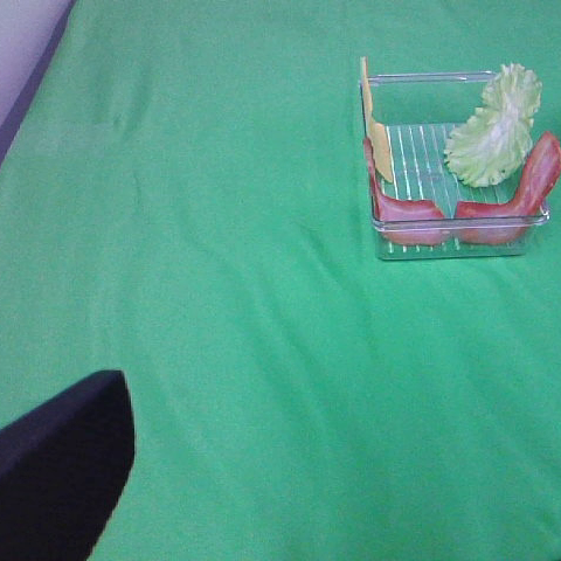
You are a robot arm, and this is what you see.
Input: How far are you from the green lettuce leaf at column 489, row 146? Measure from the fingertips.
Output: 416 mm in a straight line.
